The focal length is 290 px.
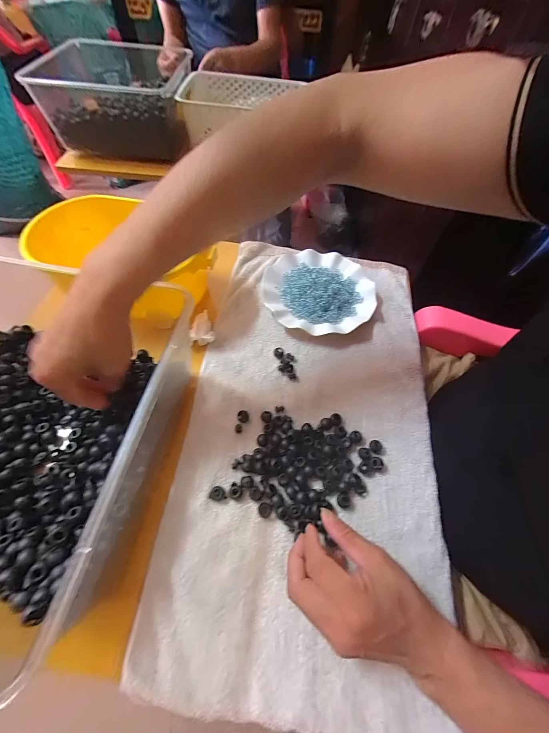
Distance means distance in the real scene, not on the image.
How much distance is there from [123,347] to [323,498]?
261mm

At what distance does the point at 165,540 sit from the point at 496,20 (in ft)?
3.023

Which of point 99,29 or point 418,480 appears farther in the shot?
point 99,29

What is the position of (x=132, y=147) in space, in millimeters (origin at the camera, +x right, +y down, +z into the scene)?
(-341, -525, 687)

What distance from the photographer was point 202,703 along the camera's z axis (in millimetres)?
239

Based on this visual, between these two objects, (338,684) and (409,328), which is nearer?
(338,684)

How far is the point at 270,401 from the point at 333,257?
29.5 centimetres

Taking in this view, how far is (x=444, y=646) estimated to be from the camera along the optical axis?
22.6 cm

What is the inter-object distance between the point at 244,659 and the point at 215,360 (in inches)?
12.42

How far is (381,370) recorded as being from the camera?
42.0 cm

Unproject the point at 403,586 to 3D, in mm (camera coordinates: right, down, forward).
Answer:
(109, 186, 242)

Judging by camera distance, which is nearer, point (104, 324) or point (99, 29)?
point (104, 324)

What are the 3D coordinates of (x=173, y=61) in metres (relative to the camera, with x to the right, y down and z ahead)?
(-0.325, -0.983, 0.926)

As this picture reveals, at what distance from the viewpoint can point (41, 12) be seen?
1.109m

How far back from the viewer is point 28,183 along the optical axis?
3.698 ft

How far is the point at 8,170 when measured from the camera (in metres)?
1.075

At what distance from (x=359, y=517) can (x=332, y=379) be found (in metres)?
0.172

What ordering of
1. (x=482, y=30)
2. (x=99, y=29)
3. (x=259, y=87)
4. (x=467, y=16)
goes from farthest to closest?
(x=99, y=29), (x=259, y=87), (x=467, y=16), (x=482, y=30)

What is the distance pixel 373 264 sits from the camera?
540 millimetres

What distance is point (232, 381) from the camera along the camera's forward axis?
39.5 cm

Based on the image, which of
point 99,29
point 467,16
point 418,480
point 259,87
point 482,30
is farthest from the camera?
point 99,29

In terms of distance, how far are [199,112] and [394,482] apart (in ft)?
2.697

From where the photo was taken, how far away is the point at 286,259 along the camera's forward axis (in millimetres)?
510
